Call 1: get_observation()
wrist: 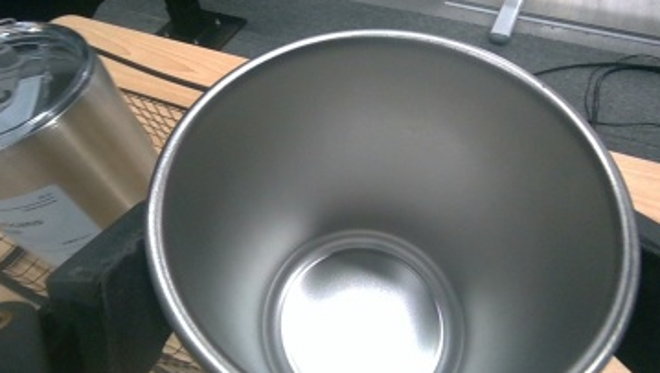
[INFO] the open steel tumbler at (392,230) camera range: 11.5 centimetres.
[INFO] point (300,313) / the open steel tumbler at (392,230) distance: 3.4 centimetres.
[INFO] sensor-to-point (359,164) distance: 10.2 centimetres.
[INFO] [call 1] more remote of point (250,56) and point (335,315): Point (250,56).
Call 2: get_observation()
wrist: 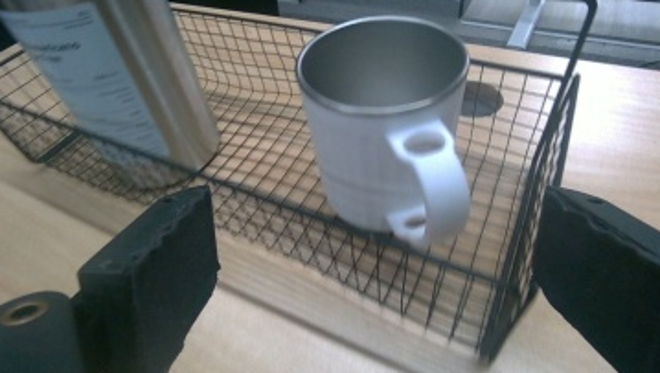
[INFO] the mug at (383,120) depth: 17.6 centimetres.
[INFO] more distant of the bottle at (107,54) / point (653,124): Point (653,124).
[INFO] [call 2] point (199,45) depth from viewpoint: 44.7 centimetres.
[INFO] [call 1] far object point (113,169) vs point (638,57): Point (638,57).
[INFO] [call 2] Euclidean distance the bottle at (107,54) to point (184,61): 5.3 centimetres.
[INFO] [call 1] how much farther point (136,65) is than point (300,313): 33.6 centimetres.
